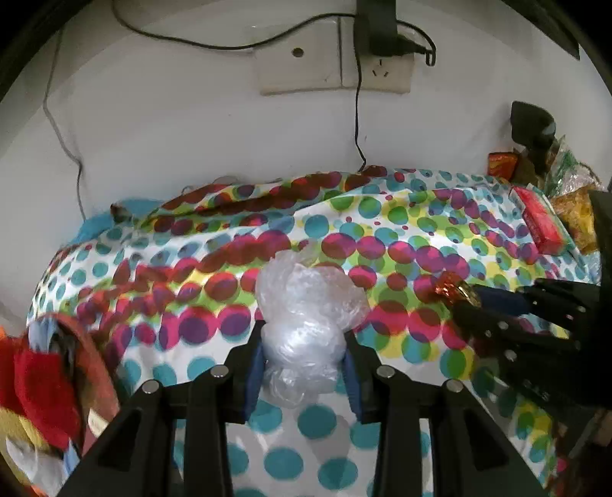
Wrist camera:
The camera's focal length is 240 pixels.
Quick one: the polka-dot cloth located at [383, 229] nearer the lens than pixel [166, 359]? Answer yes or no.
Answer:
no
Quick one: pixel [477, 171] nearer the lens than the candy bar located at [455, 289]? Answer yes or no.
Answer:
no
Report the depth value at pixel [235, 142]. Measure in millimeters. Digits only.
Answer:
232
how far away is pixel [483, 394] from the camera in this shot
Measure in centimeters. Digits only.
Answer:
11.5
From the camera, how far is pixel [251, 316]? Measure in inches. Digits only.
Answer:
6.8
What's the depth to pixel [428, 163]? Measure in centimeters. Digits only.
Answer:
27.8
